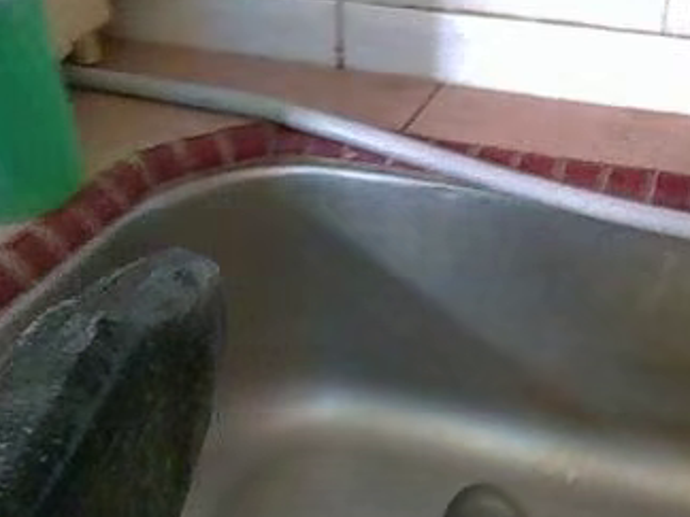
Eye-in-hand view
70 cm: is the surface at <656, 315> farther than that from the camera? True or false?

false

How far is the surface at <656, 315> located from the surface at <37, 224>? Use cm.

around 24.8 cm

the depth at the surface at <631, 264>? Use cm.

around 34.0 cm

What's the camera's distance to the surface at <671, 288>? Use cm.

around 33.7 cm

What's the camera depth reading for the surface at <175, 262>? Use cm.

around 9.7 cm

